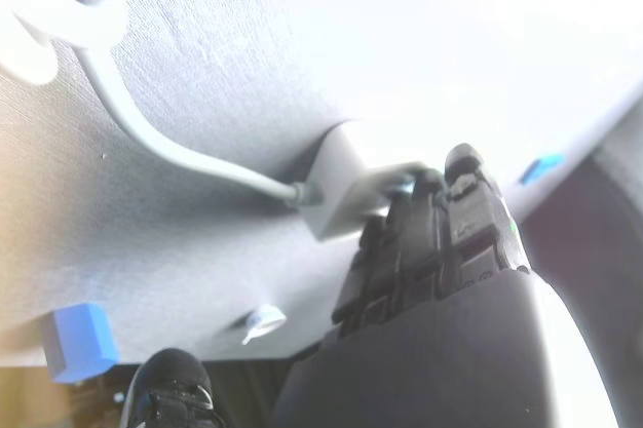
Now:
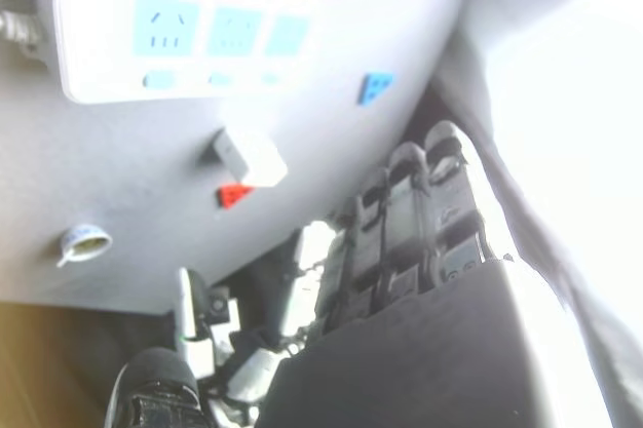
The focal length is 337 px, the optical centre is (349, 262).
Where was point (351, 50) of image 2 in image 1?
[531, 145]
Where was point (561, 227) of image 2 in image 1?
out of view
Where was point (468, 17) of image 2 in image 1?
out of view
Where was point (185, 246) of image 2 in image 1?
[327, 310]
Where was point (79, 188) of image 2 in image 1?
[276, 282]
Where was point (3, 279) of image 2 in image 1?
[196, 347]
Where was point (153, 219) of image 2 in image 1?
[315, 294]
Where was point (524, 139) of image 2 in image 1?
out of view
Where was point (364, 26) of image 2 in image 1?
[552, 123]
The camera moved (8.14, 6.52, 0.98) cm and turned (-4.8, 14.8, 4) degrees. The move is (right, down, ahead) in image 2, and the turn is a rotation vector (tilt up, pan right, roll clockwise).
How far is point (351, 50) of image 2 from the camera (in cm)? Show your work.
In image 1: (531, 145)
Lens distortion: small
With the camera's turn undone = (531, 145) rotated by (4.8, -14.8, -4) degrees = (426, 116)
Parallax in x = 426 - 351 = 75 px
Pixels from centre = 426 - 349 = 77 px
Depth = (focal length · move right - pixels from centre · move ahead) / parallax = (337 · 8.14 - 77 · 0.98) / 75 = (2743.18 - 75.46) / 75 = 2667.72 / 75 = 35.6 cm
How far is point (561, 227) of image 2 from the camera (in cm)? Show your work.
In image 1: out of view, so can't triangulate
Depth ≈ 57.4 cm
